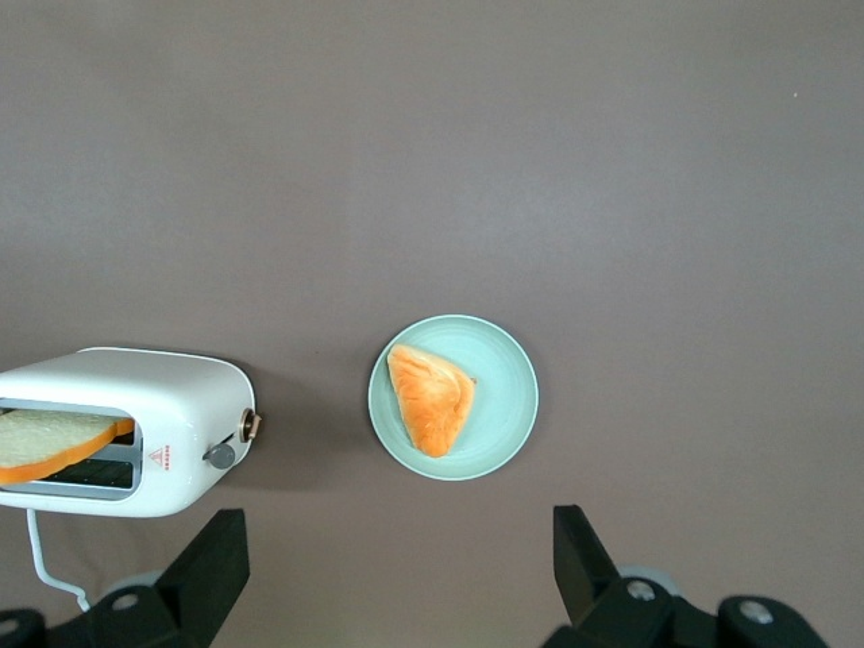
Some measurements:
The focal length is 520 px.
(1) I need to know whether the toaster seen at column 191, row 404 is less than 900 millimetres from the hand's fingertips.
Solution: yes
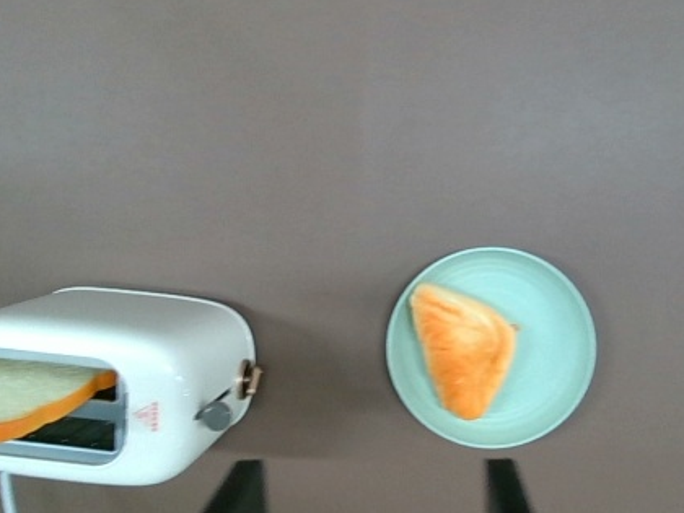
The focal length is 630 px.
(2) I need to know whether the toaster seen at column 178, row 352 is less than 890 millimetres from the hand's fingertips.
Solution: yes
